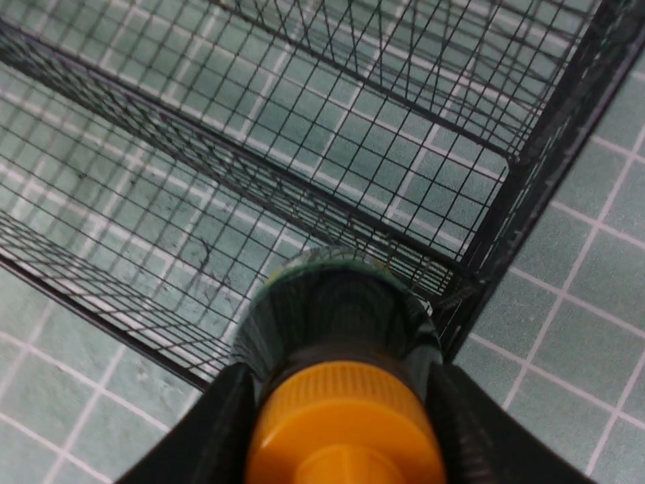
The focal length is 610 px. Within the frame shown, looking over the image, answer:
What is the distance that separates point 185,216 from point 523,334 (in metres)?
0.192

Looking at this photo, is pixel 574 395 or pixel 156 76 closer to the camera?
pixel 574 395

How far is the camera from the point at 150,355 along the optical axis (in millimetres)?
209

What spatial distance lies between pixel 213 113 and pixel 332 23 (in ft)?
0.277

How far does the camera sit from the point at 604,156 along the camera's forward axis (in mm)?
327

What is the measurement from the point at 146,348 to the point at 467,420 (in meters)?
0.147

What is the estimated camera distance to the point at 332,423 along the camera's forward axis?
0.269ft

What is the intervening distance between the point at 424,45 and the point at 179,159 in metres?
0.150

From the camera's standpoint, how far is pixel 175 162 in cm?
34.1

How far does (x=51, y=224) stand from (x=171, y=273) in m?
0.075

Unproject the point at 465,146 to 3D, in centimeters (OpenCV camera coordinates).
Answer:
(7.7, -5.2, 33.1)

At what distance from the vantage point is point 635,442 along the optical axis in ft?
1.012

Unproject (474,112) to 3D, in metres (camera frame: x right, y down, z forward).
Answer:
(0.082, -0.070, 0.334)

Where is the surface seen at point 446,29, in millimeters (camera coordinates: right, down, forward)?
(68, -117, 339)

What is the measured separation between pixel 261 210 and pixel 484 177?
122mm

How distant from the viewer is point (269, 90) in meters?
0.343

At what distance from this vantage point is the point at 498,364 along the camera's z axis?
317 mm

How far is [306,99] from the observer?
13.39 inches

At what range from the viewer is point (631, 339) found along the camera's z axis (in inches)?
12.38
